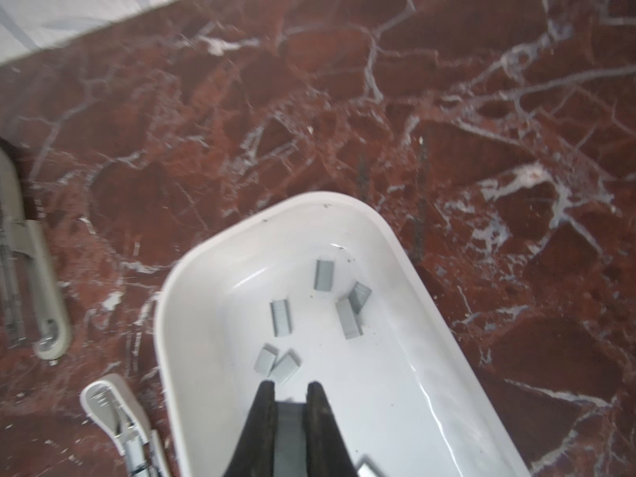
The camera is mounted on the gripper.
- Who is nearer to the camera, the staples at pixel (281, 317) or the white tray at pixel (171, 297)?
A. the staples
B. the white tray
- B
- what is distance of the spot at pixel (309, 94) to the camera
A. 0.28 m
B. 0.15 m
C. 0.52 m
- A
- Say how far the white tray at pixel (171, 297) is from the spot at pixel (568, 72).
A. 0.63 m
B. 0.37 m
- B
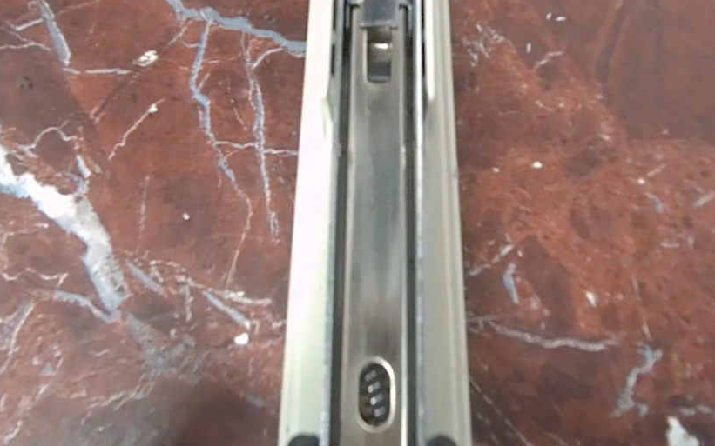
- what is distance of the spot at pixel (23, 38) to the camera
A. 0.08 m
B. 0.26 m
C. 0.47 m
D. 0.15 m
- D
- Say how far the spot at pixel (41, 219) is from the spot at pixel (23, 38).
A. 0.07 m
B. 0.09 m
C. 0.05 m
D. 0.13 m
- C
